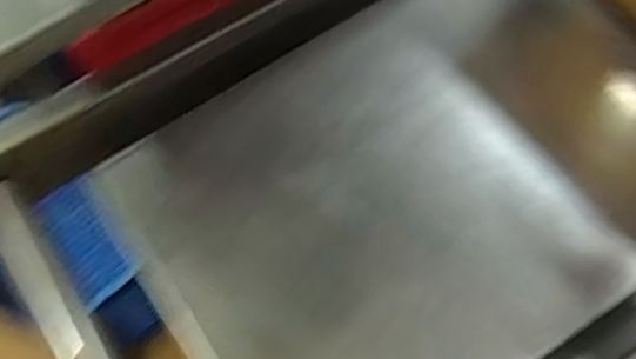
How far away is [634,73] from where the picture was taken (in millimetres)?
756

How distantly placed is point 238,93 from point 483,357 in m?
0.372

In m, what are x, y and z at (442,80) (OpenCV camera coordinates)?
(0.130, -0.101, 0.735)

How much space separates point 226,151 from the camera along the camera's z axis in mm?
729

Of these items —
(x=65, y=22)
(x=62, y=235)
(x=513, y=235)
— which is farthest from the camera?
(x=62, y=235)

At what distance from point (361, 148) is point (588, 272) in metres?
0.252

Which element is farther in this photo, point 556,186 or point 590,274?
point 556,186

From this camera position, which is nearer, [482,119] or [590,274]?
[590,274]

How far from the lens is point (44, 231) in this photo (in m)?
0.728

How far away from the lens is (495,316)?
63.3cm

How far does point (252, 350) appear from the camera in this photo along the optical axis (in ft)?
2.148

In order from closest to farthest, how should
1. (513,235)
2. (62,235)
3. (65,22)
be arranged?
(65,22), (513,235), (62,235)

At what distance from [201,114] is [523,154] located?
1.093 feet

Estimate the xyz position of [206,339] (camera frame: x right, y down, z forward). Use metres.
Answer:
(-0.103, 0.150, 0.656)

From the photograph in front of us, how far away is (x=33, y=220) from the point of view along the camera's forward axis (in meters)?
0.728

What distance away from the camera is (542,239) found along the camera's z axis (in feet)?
2.124

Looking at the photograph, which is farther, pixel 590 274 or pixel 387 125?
pixel 387 125

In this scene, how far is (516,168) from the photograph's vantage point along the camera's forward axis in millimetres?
687

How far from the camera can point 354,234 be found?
692 mm

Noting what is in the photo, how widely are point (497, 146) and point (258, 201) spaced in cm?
24.6

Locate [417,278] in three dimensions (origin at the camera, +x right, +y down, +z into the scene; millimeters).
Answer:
(97, 95, 667)

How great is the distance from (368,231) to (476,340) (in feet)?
0.492

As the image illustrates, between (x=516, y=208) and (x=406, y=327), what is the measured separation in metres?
0.157
